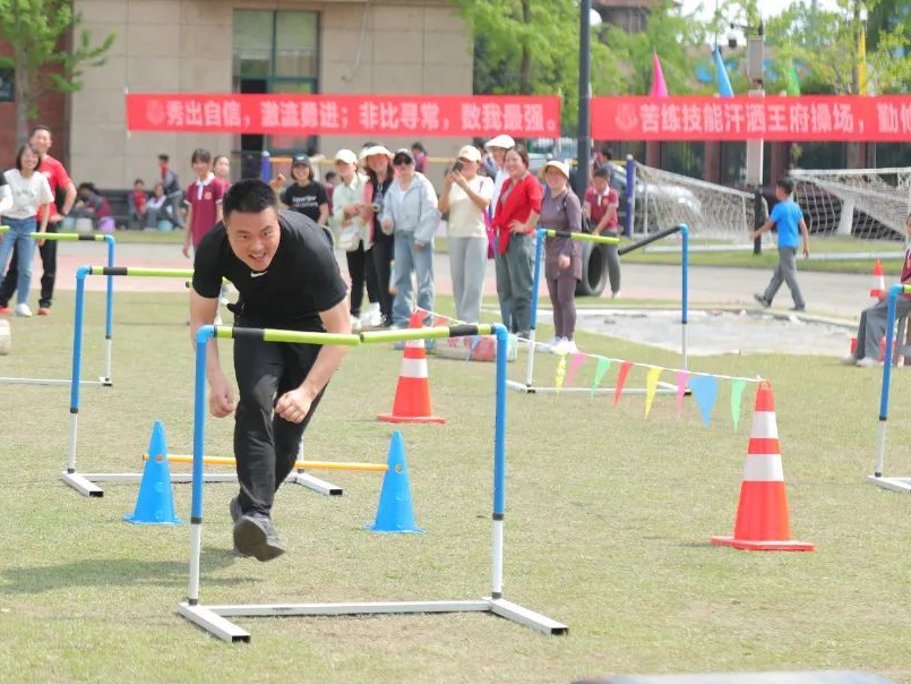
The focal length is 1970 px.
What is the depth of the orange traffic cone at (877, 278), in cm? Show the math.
Opposite edges: (880, 260), (875, 301)
Actual span ≈ 37.0 cm
Span in the image = √((880 - 875)² + (301 - 260)²) = 41 px
Depth = focal length × actual span / span in the image = 1970 × 37.0 / 41 = 1777.8 cm
